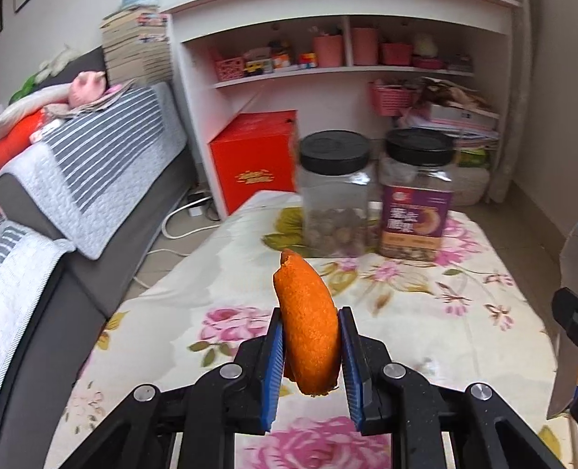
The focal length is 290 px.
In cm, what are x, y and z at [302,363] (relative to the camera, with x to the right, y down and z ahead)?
(0.4, 4.4, 9.0)

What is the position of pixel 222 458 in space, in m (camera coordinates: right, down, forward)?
(-0.015, 0.045, 0.044)

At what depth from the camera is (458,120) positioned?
71.8cm

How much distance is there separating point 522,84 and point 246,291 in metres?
0.921

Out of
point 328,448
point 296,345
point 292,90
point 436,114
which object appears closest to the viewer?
point 296,345

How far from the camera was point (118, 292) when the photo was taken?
0.699 m

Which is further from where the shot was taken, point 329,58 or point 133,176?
point 329,58

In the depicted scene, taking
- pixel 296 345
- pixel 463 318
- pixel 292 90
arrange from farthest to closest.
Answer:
pixel 292 90
pixel 463 318
pixel 296 345

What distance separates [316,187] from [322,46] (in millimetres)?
786

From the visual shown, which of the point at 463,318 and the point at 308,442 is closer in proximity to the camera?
the point at 308,442

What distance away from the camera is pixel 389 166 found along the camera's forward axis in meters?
0.320

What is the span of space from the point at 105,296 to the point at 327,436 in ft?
2.230

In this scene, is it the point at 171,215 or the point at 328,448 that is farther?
the point at 171,215

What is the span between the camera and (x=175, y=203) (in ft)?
3.466

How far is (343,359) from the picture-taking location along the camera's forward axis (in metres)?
0.089

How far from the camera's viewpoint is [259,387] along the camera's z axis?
0.070m

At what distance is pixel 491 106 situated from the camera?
715 mm

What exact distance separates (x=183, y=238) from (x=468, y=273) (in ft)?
2.850

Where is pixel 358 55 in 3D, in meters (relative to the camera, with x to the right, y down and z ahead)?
(0.230, -0.631, 0.837)

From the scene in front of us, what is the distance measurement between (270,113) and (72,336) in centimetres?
100.0

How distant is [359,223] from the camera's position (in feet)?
1.194

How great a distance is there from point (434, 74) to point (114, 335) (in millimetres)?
1213

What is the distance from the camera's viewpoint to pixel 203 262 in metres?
0.459
